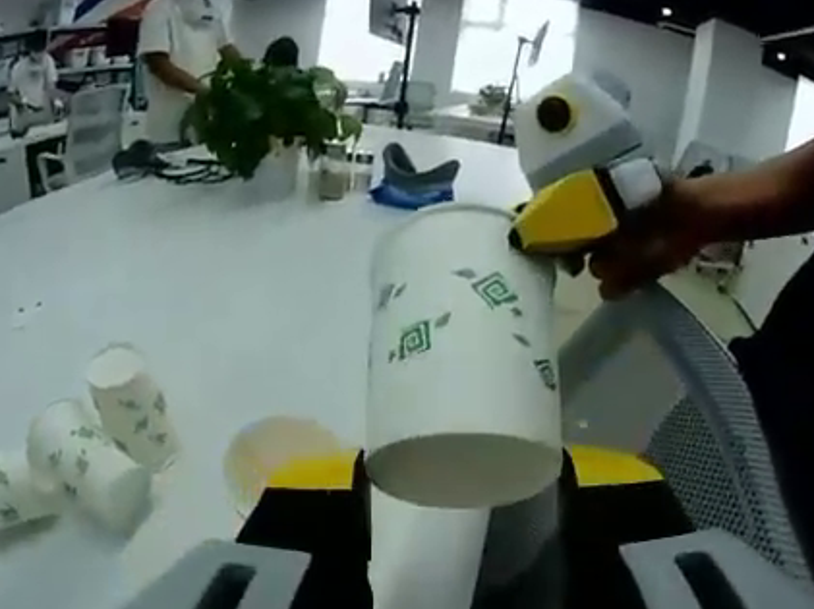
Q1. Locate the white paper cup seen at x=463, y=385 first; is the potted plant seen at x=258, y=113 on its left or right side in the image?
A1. left

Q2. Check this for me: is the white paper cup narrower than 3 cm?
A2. no

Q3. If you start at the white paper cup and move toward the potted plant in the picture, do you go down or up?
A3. up

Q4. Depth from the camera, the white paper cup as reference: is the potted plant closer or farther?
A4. farther

